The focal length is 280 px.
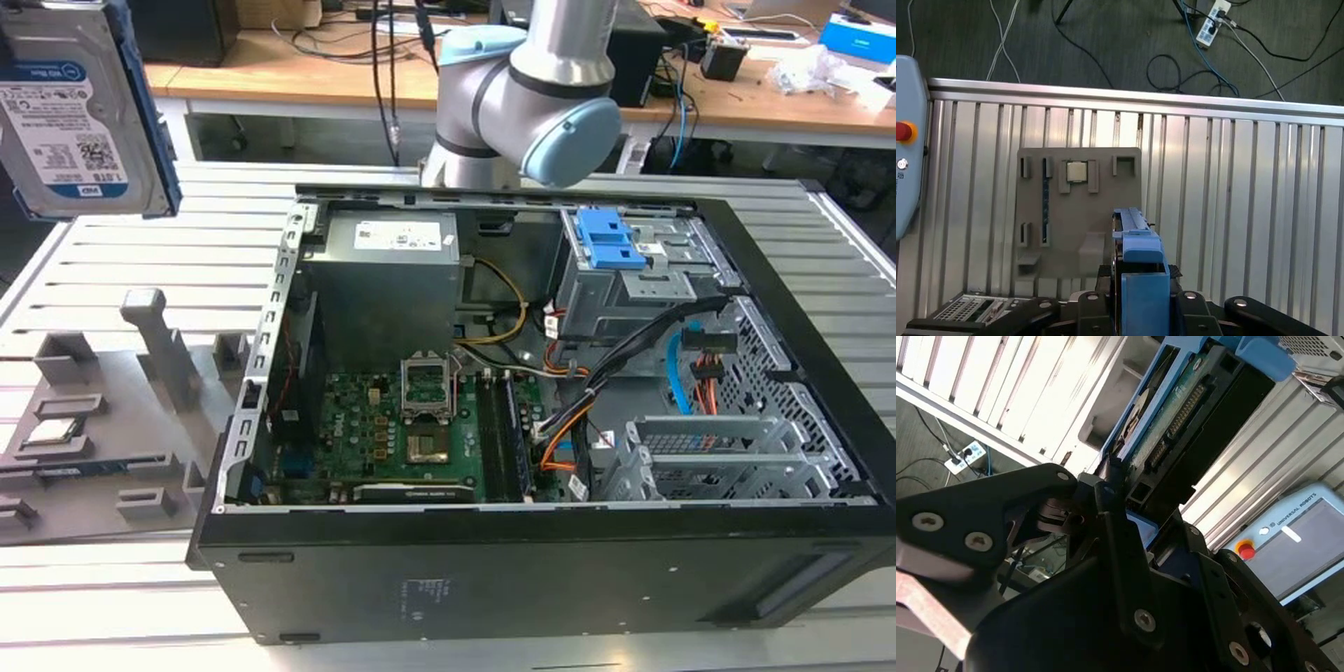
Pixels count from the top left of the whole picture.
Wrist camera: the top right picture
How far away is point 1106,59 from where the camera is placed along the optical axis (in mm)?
1326

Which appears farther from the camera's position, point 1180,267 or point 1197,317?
point 1180,267

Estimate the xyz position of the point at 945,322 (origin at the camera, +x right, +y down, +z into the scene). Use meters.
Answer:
(-0.214, 0.187, 0.340)

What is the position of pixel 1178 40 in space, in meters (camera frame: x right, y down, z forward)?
(0.289, -0.630, 1.329)

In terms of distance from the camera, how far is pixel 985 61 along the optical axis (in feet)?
4.36

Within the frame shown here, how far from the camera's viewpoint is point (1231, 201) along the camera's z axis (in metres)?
0.48

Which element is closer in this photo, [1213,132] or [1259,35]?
[1213,132]

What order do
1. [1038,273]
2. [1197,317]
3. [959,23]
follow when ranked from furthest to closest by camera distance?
1. [959,23]
2. [1038,273]
3. [1197,317]

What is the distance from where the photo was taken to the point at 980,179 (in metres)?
0.47

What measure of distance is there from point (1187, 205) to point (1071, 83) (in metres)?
1.03

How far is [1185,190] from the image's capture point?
0.48 m

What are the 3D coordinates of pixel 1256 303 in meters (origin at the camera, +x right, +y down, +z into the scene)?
(0.054, 0.052, 0.108)

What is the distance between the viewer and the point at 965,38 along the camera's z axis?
1.33m

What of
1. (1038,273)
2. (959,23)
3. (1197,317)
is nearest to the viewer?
(1197,317)

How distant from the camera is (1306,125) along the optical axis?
0.48 m

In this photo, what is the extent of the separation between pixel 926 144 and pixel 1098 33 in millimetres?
1081

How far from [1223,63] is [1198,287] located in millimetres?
1181

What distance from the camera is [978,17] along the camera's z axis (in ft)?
4.36

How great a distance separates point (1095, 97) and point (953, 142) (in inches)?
10.07

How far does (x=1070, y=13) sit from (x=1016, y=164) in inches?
45.58

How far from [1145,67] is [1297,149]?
0.98 m

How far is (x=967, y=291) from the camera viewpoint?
0.47 metres

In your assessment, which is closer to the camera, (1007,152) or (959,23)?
(1007,152)
